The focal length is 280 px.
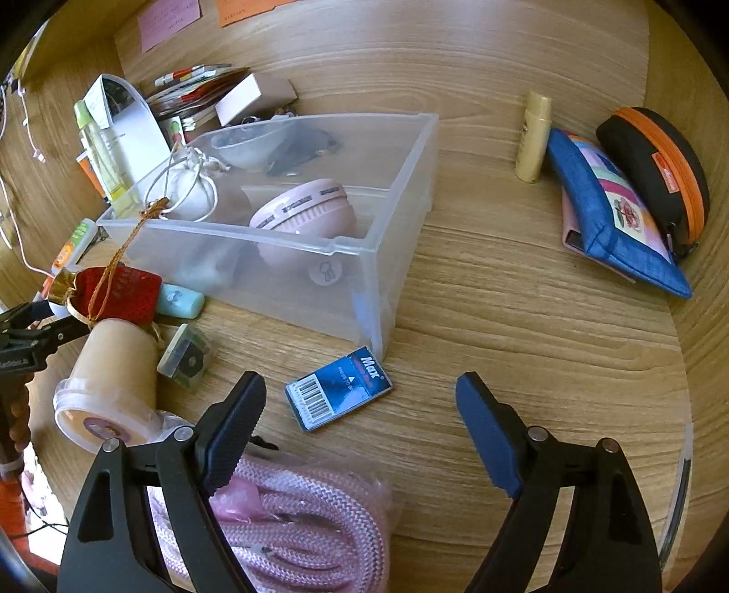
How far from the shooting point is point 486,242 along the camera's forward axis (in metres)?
0.192

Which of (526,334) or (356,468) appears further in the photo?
(526,334)

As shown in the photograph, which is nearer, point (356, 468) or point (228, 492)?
point (228, 492)

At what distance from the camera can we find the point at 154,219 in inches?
4.95

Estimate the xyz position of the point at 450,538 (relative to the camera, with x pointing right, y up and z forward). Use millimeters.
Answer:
(40, -103, 87)

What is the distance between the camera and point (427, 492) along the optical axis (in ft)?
0.335

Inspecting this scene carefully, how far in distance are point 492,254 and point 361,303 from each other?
125mm

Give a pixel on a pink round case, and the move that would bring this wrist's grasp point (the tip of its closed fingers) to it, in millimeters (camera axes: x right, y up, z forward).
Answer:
[305,214], offset (-28, 80, 3)

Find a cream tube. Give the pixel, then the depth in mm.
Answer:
(531, 136), 204 mm

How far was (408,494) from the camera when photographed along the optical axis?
10.3cm

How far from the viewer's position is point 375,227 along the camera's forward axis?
0.091 meters

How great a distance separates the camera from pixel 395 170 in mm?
218

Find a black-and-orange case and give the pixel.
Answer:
(656, 164)

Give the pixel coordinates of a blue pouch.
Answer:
(611, 205)

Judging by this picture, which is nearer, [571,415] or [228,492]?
[228,492]

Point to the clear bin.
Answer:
[356, 248]

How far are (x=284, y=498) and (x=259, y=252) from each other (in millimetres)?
98

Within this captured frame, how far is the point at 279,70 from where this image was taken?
253 mm

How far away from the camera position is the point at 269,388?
140mm

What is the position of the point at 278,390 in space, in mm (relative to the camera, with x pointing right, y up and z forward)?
(-43, -46, 140)

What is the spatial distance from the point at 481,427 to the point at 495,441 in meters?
0.012

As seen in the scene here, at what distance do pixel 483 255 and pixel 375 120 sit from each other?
13.1 cm

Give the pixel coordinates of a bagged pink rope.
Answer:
[291, 515]
